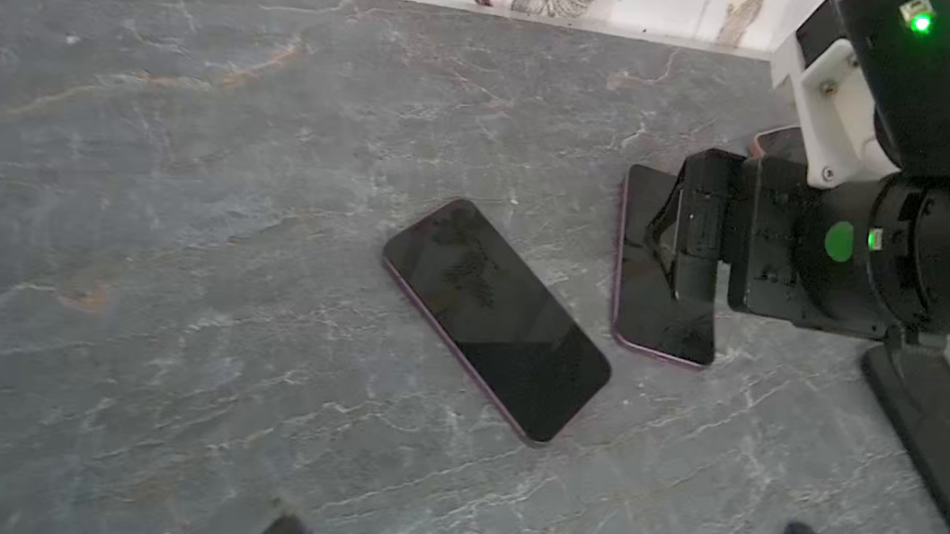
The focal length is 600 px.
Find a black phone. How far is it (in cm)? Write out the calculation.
Pixel: (533, 359)
Edge pixels: (419, 221), (576, 413)
Span in the image = √((576 − 419)² + (413 − 221)²) = 248 px
Physical span ≈ 14.3 cm
Distance = focal length × physical span / span in the image = 600 × 14.3 / 248 = 34.6 cm
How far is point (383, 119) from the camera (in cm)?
43.0
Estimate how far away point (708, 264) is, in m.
0.270
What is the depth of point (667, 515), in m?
0.330
